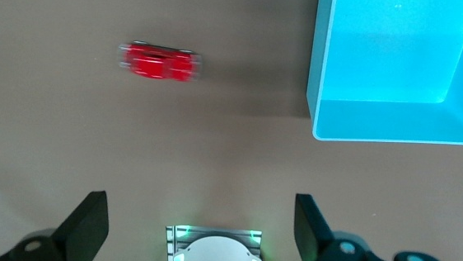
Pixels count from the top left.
### Which half of the picture (right or left) would you mask so that the part of the blue box at (398, 72) disappears?
Options: right | left
right

### If the left and right halves of the photo were swapped, would the red beetle toy end up in the right half?
Options: no | yes
yes

